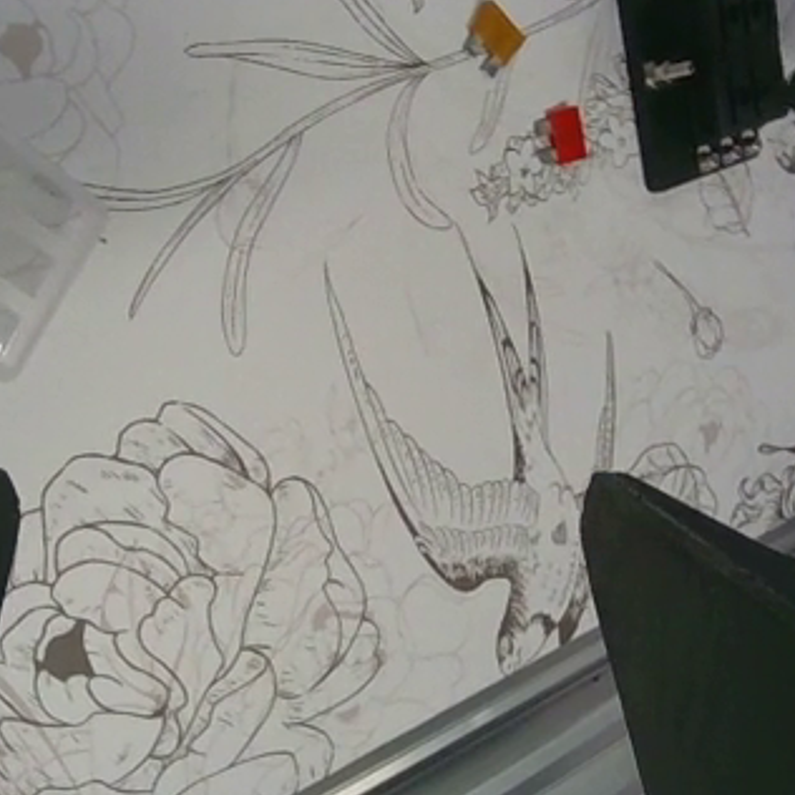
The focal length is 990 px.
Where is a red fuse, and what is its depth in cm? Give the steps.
Pixel: (559, 134)
Edge pixels: (554, 105), (564, 165)
Span in pixels = sqrt((564 - 554)^2 + (165 - 105)^2) = 61 px
Actual span ≈ 2.1 cm
Distance = focal length * actual span / span in pixels = 990 * 2.1 / 61 = 34.1 cm
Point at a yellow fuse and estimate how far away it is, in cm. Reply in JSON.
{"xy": [496, 38], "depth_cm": 32.2}
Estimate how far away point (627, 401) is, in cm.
37.6
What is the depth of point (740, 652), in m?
0.096
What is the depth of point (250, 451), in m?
0.284
